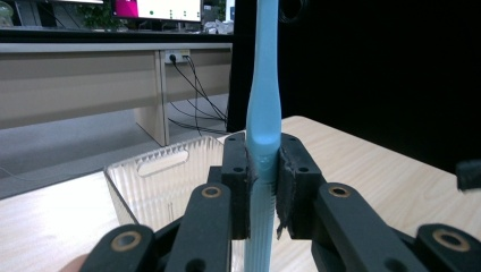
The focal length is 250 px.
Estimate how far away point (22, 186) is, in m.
1.301
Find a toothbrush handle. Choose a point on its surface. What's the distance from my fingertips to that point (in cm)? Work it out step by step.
Where the fingertips would meet: pixel (261, 152), depth ≈ 11.4 cm
Toothbrush handle: pixel (261, 153), depth ≈ 9.1 cm
Forward = object depth − fingertip depth = 9.1 − 11.4 = -2.3 cm
Right of the fingertips ≈ -0.2 cm
Down from the fingertips ≈ -0.1 cm
Distance = √(forward² + right² + down²) = √((-2.3)² + (-0.2)² + (-0.1)²) = 2.3 cm
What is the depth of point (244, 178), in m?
0.078
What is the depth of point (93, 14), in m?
2.645
